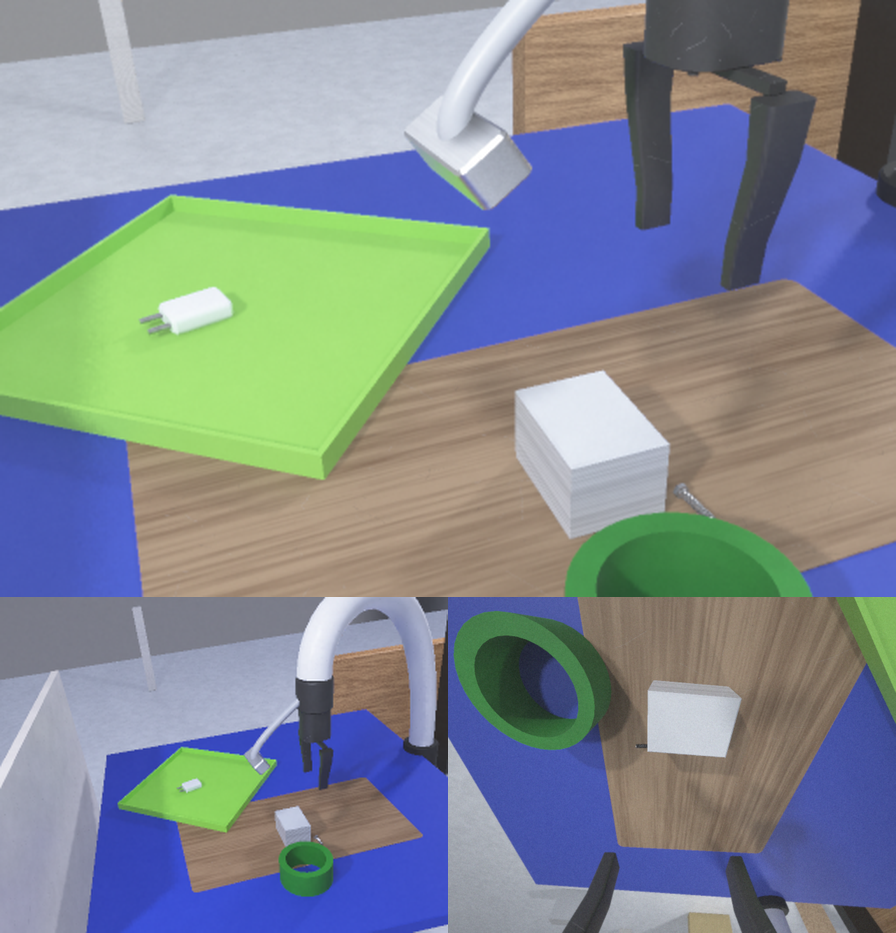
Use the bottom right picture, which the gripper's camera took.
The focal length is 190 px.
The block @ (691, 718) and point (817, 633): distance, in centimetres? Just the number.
13.4

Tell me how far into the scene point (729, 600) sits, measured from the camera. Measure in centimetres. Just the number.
15.4

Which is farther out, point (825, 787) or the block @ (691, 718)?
point (825, 787)

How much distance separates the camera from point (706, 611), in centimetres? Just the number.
15.8

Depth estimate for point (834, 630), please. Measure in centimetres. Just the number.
16.3

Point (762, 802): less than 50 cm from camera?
yes

